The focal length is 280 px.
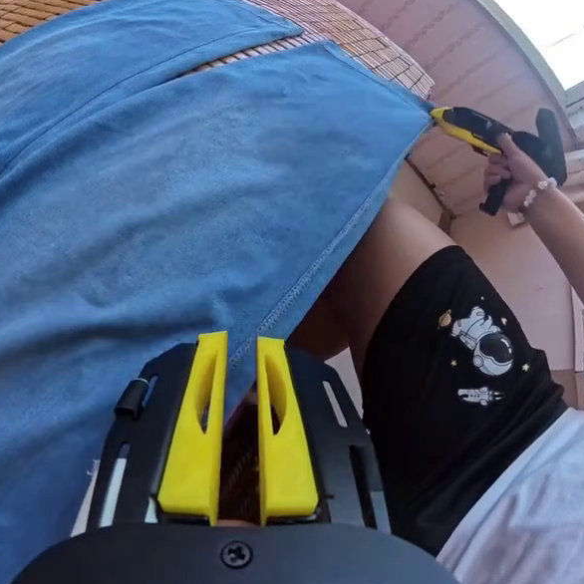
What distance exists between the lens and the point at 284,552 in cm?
4.0

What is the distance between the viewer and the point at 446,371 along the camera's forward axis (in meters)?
0.278

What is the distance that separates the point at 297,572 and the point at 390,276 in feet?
1.101

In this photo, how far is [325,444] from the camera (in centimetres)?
7.2

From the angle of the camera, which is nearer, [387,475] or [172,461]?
[172,461]

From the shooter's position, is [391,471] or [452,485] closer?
[452,485]

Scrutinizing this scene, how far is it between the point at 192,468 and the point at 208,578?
0.099 ft

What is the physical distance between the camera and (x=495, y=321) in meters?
0.283

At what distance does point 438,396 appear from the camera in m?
0.274

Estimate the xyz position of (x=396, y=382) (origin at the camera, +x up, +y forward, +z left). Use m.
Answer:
(-0.101, 0.309, -0.125)

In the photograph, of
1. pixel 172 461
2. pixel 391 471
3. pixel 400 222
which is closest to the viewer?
pixel 172 461

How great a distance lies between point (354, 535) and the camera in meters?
0.044

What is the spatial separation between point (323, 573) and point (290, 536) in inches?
0.41

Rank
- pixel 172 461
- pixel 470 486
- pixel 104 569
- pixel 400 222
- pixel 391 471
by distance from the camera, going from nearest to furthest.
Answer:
pixel 104 569
pixel 172 461
pixel 470 486
pixel 391 471
pixel 400 222

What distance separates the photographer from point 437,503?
224 mm

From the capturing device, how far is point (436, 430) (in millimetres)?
263

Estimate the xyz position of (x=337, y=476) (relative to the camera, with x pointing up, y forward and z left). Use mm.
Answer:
(-47, 63, -13)

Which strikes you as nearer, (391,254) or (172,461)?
(172,461)

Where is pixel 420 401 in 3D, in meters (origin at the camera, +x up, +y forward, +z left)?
(-0.115, 0.284, -0.147)

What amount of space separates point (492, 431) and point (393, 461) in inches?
4.82

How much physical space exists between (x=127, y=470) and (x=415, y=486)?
1.054 ft

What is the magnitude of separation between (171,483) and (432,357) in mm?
301

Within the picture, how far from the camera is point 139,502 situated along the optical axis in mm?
47
